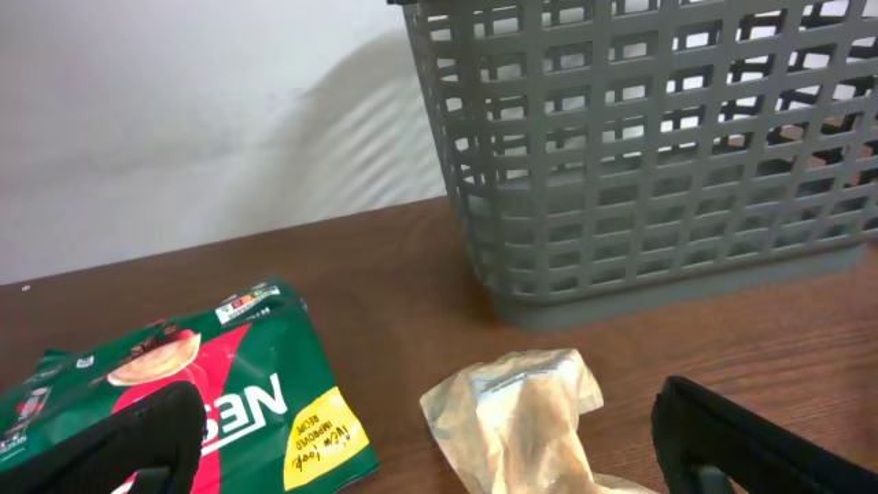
Tell the distance of the fingers tips to the beige packet at (528, 417). Tell me briefly.
Around 16.2 cm, I'd say.
